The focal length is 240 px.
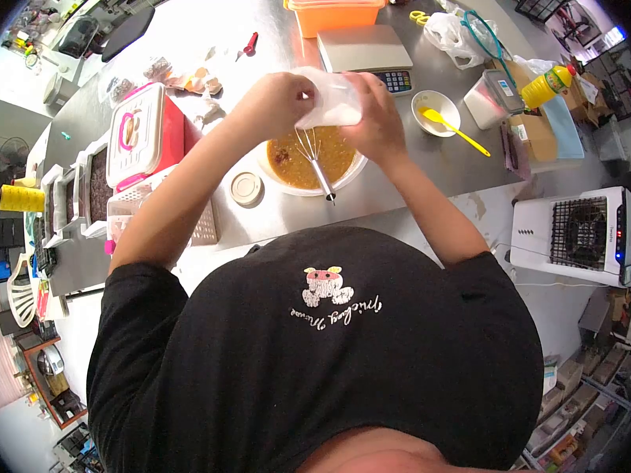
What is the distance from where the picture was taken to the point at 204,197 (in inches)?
8.81

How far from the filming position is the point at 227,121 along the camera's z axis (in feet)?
0.666

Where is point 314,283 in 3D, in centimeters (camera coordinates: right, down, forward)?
(-0.1, 4.2, 21.1)

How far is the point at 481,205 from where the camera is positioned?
133.3cm

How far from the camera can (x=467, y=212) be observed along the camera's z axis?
135.2 centimetres

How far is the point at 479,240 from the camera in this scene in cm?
29.9

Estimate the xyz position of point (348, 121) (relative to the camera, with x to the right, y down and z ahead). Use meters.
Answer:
(0.048, -0.168, 0.323)

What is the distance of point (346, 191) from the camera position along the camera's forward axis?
65.8 centimetres

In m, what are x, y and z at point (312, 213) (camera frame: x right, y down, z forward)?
(-0.007, -0.062, 0.638)

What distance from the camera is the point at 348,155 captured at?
49.7cm

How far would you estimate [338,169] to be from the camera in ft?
1.624

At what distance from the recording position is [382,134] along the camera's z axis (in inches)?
11.66
